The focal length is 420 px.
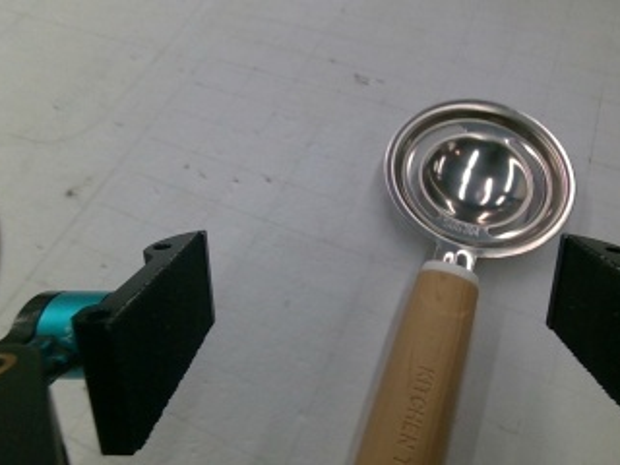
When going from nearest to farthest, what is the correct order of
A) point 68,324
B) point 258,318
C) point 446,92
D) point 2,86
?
point 68,324 < point 258,318 < point 446,92 < point 2,86

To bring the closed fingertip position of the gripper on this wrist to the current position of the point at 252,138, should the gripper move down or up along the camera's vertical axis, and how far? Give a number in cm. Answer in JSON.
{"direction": "up", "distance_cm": 5.2}

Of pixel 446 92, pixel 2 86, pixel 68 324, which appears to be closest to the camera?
pixel 68 324

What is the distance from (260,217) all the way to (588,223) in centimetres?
13.4

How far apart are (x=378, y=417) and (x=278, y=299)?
5.8cm

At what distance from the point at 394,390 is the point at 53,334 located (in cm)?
9.1

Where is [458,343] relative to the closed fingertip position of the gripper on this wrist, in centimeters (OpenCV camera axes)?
(2.9, 2.8, 1.6)

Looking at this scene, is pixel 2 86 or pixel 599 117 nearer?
pixel 599 117

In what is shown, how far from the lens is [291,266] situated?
167 millimetres

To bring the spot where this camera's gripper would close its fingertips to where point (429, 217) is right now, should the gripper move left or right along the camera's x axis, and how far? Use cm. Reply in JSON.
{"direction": "right", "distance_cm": 2.8}

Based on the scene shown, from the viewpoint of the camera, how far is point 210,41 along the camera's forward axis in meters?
0.239

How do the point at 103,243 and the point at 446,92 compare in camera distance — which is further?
the point at 446,92

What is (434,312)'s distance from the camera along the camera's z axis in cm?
13.3

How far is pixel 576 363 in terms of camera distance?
0.138 meters

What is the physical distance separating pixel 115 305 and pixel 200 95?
17.2 centimetres

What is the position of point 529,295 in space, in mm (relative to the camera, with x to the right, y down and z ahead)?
(82, 24, 151)

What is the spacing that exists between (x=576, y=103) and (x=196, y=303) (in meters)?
0.197

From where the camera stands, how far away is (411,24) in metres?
0.230

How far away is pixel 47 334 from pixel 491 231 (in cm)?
14.0

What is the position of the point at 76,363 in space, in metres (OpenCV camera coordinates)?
(-0.037, 0.021, 0.070)

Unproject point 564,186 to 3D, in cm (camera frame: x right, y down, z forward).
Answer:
(10.1, -1.8, 15.9)

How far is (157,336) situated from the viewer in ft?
0.257

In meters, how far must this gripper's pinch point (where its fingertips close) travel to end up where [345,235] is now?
0.059

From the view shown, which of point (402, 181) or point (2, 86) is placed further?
point (2, 86)

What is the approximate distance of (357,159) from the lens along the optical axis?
0.620ft

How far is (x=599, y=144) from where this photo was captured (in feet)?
0.590

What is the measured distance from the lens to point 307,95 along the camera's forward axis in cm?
21.1
